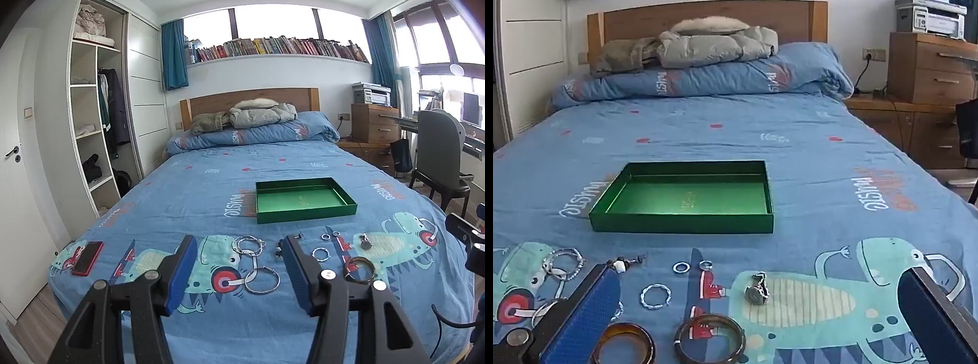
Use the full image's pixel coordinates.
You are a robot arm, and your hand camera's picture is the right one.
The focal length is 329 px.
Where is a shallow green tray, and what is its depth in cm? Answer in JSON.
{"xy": [683, 222], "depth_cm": 48.9}
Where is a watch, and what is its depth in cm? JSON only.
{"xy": [755, 288], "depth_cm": 38.1}
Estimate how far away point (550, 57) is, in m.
1.749
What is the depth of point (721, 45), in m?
1.529
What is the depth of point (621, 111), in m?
1.322
